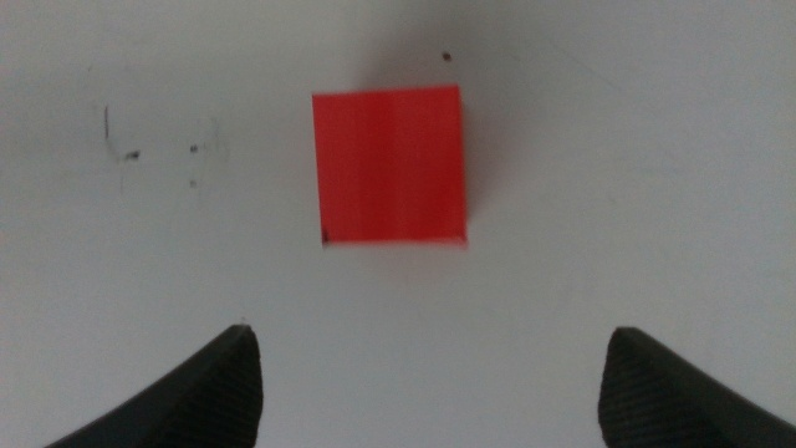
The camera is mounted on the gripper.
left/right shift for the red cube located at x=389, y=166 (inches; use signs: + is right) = -0.3
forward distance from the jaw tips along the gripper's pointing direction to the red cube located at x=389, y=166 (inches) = 3.1
